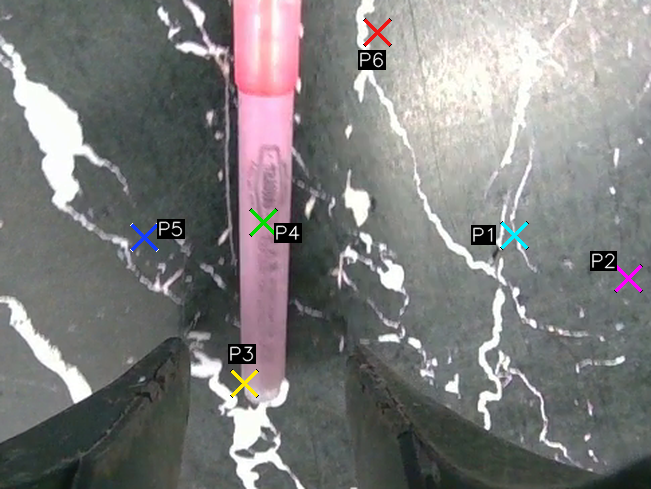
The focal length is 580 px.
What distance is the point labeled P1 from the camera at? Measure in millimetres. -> 144
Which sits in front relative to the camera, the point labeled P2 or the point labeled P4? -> point labeled P4
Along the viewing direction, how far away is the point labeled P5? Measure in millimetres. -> 136
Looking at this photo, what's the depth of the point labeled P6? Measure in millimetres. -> 119
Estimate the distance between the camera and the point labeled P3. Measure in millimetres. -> 143
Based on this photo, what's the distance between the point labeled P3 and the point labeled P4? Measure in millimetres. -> 46
